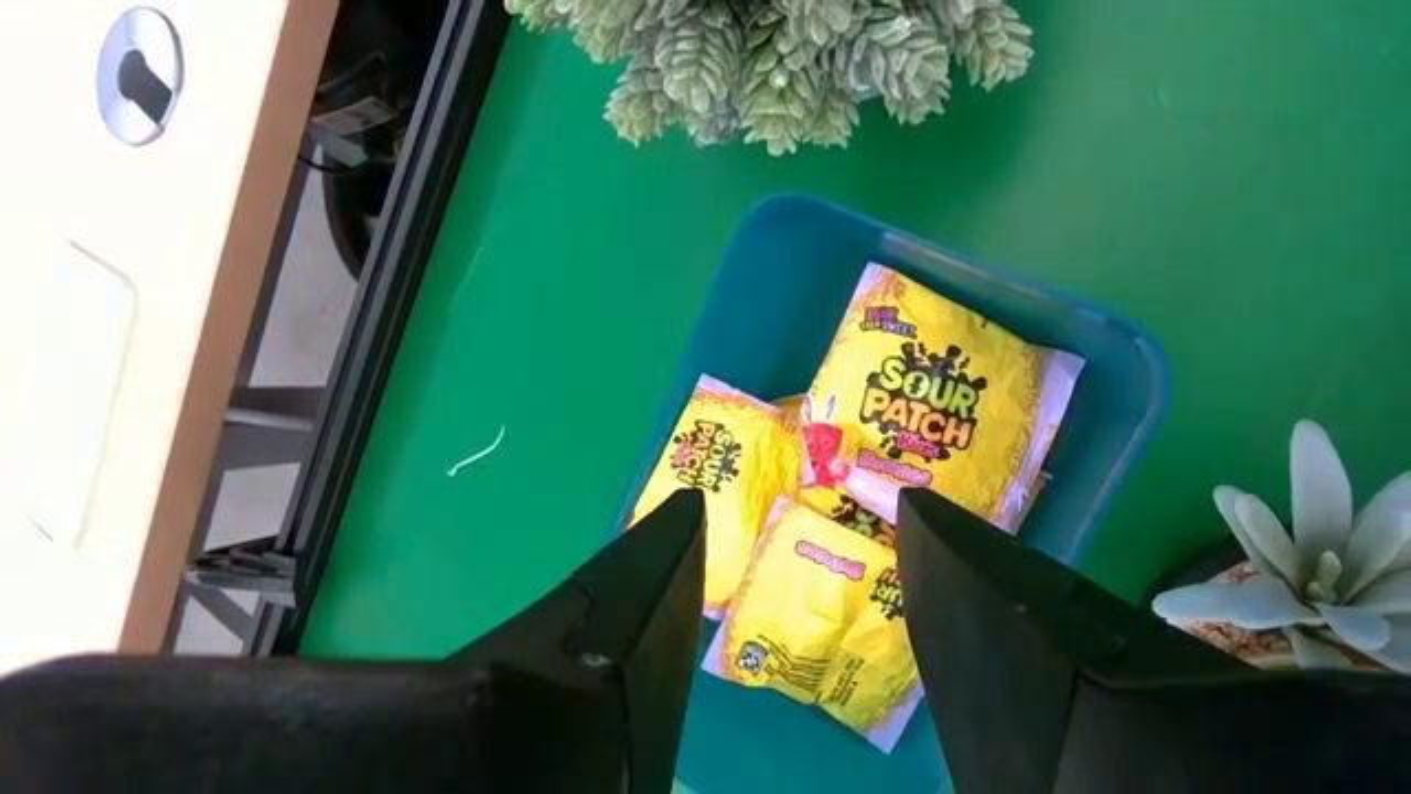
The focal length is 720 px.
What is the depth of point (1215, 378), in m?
0.228
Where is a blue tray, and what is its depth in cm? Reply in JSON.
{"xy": [761, 746], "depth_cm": 26.3}
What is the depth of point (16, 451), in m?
0.481
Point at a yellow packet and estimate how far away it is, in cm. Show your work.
Pixel: (733, 455)
Edge pixels: (658, 465), (764, 524)
Span in the image = √((764 − 658)² + (524 − 465)²) = 121 px
True span ≈ 4.3 cm
Depth = focal length × true span / span in the image = 720 × 4.3 / 121 = 25.6 cm
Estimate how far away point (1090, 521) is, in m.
0.196
